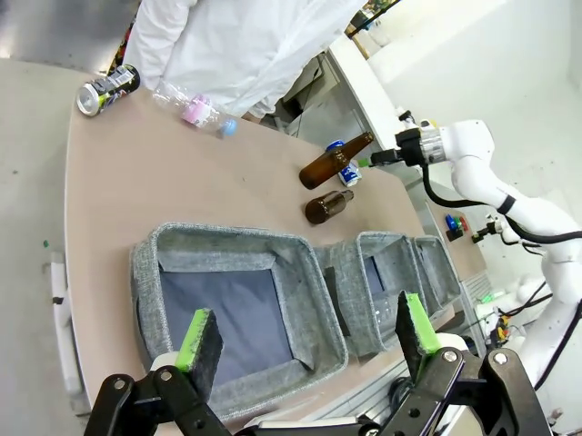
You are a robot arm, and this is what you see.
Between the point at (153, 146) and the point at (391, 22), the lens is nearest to the point at (153, 146).
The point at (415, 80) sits 2.05 m from the camera.
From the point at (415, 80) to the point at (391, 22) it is 0.53 m.
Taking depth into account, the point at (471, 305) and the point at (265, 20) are 1.86 m apart.
